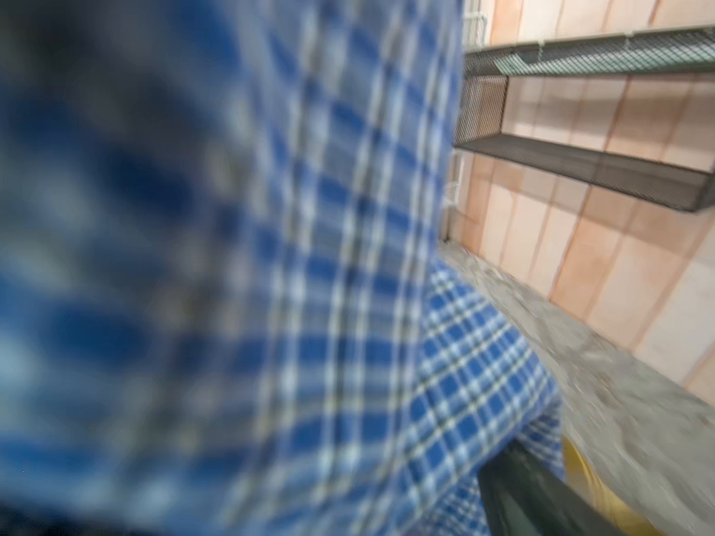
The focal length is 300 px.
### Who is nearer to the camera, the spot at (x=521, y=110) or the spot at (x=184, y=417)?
Going with the spot at (x=184, y=417).

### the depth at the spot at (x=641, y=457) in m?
It's roughly 0.376 m from the lens.

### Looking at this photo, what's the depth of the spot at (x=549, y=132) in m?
Somewhere near 0.543 m.

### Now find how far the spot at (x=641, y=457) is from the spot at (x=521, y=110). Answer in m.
Around 0.517 m.

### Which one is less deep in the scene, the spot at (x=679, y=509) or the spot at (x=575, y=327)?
The spot at (x=679, y=509), it seems.

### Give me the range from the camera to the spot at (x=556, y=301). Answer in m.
0.605 m from the camera.

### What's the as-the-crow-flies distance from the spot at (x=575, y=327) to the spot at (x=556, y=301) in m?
I'd say 0.080 m.

